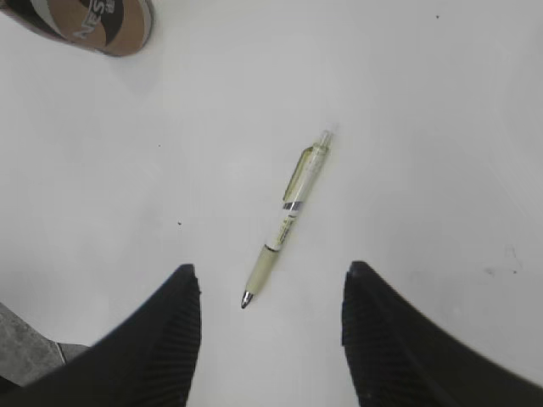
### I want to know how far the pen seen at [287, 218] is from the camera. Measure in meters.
Somewhere near 0.297 meters.

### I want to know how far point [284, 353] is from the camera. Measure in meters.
Somewhere near 0.319 meters.

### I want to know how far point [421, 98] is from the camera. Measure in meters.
Somewhere near 0.269 meters.

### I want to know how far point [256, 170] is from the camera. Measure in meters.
Somewhere near 0.312 meters.

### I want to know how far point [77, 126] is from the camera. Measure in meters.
Somewhere near 0.366 meters.

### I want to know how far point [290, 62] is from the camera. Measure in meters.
Somewhere near 0.295 meters.

